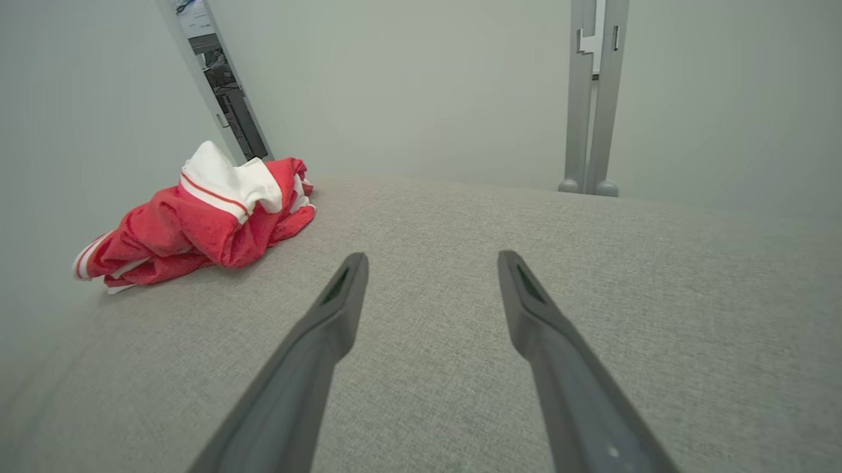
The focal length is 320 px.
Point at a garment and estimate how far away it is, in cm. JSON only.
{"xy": [197, 217], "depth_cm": 29.5}
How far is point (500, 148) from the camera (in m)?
0.677
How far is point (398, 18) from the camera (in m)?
0.637
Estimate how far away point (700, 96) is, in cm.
46.8
